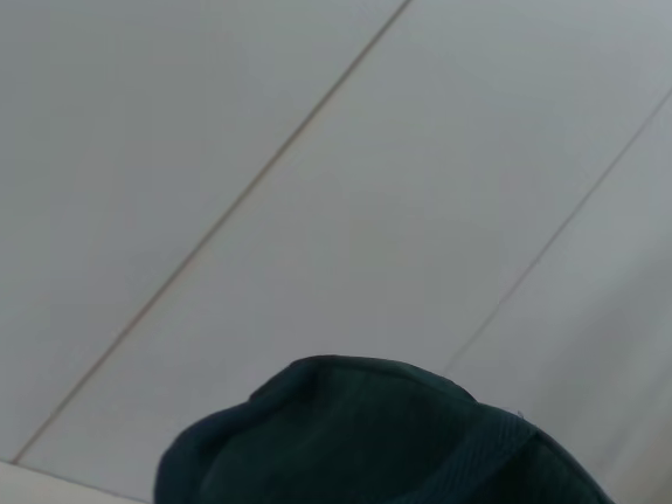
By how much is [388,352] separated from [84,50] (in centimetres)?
41.1

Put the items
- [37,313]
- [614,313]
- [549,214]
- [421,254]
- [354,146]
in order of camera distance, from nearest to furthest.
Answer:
[37,313], [354,146], [421,254], [549,214], [614,313]

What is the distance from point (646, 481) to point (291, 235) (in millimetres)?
1358

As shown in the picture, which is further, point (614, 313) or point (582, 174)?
point (614, 313)

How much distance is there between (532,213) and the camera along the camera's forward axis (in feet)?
2.41

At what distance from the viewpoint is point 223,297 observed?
51.9 centimetres

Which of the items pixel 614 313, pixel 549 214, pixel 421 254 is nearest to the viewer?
pixel 421 254

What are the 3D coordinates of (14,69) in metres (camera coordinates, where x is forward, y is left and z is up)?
(0.364, 0.162, 0.092)

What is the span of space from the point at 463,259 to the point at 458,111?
0.16m

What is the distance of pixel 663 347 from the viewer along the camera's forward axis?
3.962ft

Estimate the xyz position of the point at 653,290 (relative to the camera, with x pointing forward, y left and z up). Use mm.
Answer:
(1055, -469, -57)

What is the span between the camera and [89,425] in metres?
0.49

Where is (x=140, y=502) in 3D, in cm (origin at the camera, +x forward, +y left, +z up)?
(56.3, 15.2, -19.6)

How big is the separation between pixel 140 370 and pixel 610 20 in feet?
1.70

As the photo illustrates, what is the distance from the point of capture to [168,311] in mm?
493

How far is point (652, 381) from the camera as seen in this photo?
1252mm

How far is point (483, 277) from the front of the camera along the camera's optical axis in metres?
0.73

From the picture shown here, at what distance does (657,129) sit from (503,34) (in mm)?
341

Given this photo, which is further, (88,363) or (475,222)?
(475,222)

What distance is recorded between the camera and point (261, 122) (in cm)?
47.0

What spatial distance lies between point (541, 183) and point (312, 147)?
0.31 m

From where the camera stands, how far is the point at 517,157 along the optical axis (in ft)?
2.20

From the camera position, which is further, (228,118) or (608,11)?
(608,11)
